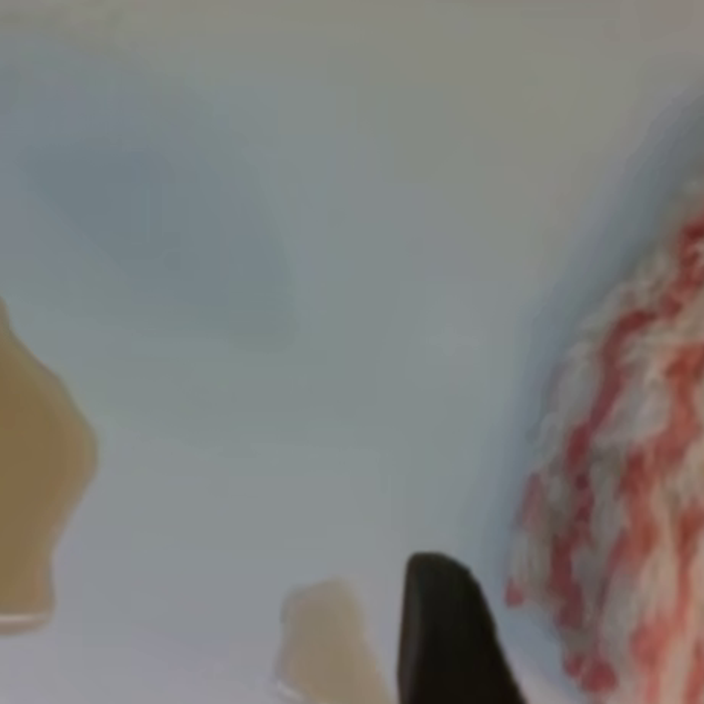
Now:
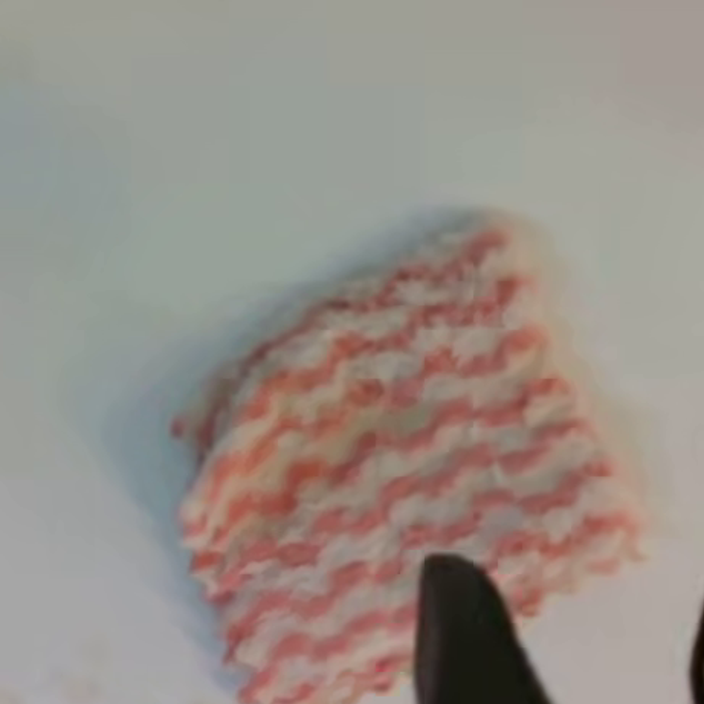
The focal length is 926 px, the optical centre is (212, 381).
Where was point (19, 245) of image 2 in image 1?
[171, 381]
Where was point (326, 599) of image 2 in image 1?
out of view
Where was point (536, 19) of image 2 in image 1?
out of view
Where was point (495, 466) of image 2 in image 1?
out of view
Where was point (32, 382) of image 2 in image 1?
[203, 563]
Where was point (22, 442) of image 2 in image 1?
[195, 641]
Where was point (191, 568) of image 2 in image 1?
out of view
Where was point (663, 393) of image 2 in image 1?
out of view
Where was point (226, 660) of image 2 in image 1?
out of view
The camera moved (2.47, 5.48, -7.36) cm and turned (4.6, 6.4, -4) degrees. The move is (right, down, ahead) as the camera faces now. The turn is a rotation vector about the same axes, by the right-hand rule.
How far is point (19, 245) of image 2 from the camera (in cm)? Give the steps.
In image 1: (171, 381)
Lens distortion: small
Without the rotation = (171, 381) rotated by (-4.6, -6.4, 4) degrees = (64, 449)
Disparity in y = 449 - 245 = 204 px
Pixels from centre = 449 - 381 = 68 px
Depth = (focal length × move down - pixels from centre × move ahead) / disparity = (926 × 5.48 - 68 × (-7.36)) / 204 = (5074.48 - (-500.48)) / 204 = 5574.96 / 204 = 27.3 cm
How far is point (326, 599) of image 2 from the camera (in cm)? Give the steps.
In image 1: out of view, so can't triangulate
Estimated depth ≈ 25.4 cm
